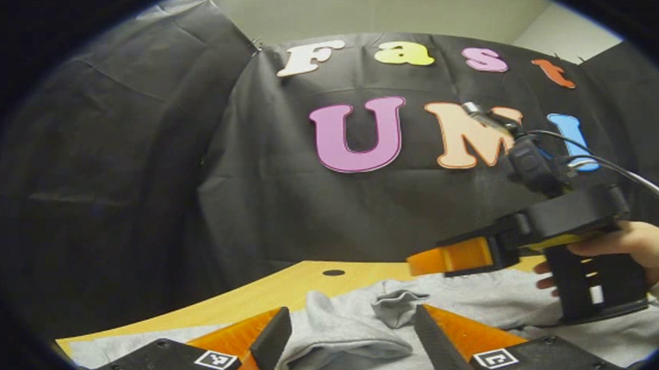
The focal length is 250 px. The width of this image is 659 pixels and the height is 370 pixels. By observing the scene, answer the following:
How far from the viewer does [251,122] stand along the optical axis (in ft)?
3.008

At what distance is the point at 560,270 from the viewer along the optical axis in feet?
0.359

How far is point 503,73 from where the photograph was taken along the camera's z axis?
0.725 meters

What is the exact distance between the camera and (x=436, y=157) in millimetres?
743

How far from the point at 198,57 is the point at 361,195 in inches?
33.19

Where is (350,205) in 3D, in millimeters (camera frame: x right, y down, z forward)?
(67, 77, 807)

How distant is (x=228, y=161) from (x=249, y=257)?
15.27 inches

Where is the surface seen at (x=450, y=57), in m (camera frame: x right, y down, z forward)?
(0.470, -0.632, 0.819)

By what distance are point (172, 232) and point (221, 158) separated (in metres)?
0.339

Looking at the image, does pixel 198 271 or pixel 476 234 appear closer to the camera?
pixel 476 234

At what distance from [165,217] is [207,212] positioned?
0.169m

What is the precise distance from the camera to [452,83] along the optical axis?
0.783 meters

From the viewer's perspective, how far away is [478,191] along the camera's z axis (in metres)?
0.665

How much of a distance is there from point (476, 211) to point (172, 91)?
1.055 metres

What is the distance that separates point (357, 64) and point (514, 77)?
646 mm

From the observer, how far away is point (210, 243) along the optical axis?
772 mm

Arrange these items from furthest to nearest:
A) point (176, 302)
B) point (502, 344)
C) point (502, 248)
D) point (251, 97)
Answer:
point (251, 97), point (176, 302), point (502, 248), point (502, 344)

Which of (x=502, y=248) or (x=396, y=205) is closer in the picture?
(x=502, y=248)

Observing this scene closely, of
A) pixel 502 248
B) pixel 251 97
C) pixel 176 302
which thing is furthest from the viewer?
pixel 251 97

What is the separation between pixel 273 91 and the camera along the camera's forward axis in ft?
3.066

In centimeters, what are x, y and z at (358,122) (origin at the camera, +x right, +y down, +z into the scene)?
(9.6, -25.2, 84.1)

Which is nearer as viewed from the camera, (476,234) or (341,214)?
(476,234)

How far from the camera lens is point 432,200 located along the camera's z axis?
28.47 inches
